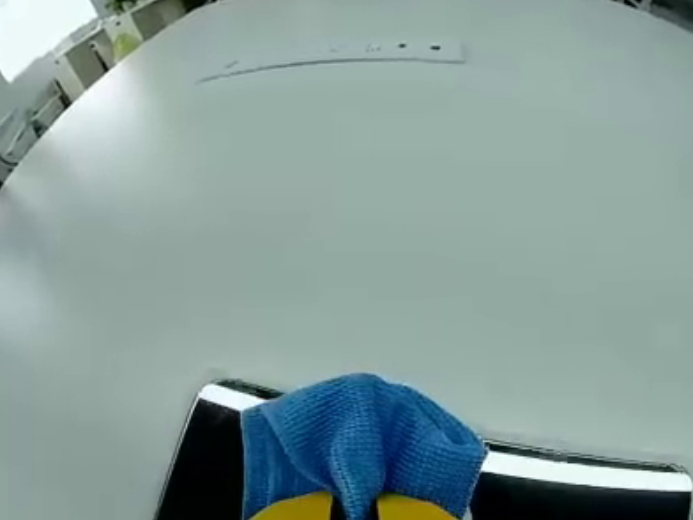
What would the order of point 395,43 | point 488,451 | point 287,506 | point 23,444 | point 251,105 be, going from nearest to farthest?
point 287,506
point 488,451
point 23,444
point 251,105
point 395,43

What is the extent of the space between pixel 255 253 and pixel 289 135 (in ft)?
0.372

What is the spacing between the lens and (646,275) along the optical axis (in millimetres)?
154

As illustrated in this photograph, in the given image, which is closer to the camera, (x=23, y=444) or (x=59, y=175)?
(x=23, y=444)

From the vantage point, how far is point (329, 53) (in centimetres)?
36.1

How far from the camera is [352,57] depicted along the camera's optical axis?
344 millimetres

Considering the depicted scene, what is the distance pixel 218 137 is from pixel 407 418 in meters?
0.276

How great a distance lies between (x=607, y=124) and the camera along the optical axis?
0.768ft

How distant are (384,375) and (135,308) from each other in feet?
0.502

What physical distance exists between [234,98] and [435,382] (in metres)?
0.324

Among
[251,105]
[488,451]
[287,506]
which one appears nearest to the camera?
[287,506]

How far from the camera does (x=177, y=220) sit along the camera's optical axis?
0.236 metres

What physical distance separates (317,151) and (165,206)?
0.382 ft

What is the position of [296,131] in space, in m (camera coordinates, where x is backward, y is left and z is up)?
(-0.270, 0.037, 0.099)

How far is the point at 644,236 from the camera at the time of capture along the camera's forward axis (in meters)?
0.168

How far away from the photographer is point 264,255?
7.86 inches

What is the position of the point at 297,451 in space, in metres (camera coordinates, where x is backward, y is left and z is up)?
(-0.092, 0.013, -0.053)

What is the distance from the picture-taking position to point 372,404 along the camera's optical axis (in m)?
0.100

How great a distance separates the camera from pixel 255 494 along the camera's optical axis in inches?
3.79

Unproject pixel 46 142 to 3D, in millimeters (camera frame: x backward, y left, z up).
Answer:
(-495, 536, 249)

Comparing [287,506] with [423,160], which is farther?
[423,160]

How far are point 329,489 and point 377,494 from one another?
1.4 centimetres
